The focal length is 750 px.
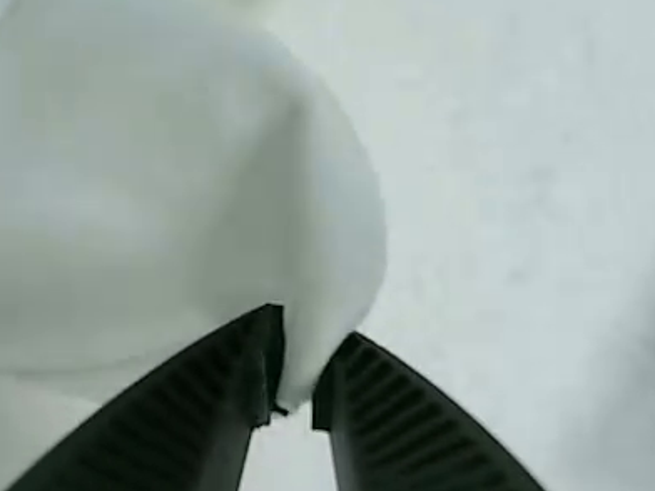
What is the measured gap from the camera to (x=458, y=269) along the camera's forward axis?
0.211 metres

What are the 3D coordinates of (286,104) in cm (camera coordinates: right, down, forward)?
(-1.0, -3.4, 17.9)

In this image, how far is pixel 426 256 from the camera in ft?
0.687

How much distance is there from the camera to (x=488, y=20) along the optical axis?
186 millimetres

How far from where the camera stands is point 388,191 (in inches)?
7.97

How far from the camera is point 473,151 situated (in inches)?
7.81

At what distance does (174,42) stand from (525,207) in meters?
0.101

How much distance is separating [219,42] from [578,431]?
154 mm

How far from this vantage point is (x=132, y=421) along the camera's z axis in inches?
4.07

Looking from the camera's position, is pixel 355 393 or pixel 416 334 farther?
pixel 416 334

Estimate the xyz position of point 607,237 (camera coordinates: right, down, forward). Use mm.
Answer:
(77, -2, 206)

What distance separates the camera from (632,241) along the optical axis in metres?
0.206

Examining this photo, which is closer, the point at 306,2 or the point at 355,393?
the point at 355,393

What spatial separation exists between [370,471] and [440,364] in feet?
0.418

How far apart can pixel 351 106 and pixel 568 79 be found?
0.183 ft

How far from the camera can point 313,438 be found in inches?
9.12

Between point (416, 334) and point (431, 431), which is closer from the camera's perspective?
point (431, 431)

